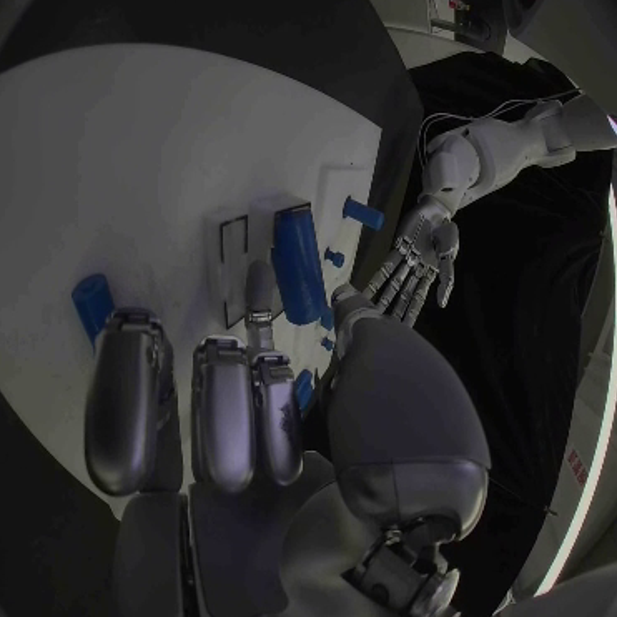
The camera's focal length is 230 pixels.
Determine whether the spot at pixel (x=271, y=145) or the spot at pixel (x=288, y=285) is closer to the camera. The spot at pixel (x=271, y=145).
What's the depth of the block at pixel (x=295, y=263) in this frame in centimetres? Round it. 14 centimetres.
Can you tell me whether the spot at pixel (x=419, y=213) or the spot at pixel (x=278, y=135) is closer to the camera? The spot at pixel (x=278, y=135).
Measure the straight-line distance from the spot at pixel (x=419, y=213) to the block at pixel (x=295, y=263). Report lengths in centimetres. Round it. 30 centimetres.
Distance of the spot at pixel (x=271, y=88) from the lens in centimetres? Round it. 10 centimetres.
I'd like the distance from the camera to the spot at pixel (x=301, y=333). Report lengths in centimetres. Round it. 27 centimetres.
